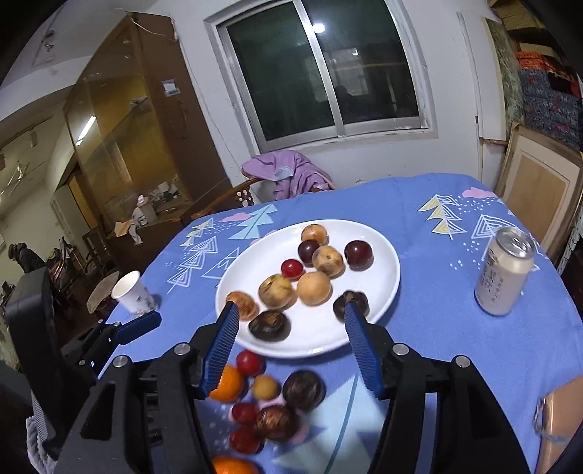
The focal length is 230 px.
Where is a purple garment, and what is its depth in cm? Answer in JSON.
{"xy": [294, 175], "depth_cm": 103.6}
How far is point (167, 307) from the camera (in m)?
0.377
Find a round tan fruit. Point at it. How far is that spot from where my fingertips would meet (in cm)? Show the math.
Where the fingertips would meet: at (294, 310), depth ≈ 12.9 cm
Round tan fruit: at (314, 287), depth ≈ 27.3 cm
Ahead = object depth − fingertip depth = 27.3 − 12.9 = 14.4 cm
Right of the fingertips ≈ 2.5 cm
Down from the fingertips ≈ 1.1 cm
Straight-line distance = √(ahead² + right² + down²) = √(14.4² + 2.5² + 1.1²) = 14.7 cm
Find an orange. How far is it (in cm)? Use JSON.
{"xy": [231, 384], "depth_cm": 19.6}
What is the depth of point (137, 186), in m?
1.407
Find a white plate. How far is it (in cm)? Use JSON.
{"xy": [316, 333], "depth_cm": 24.8}
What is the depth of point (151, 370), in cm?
6.4
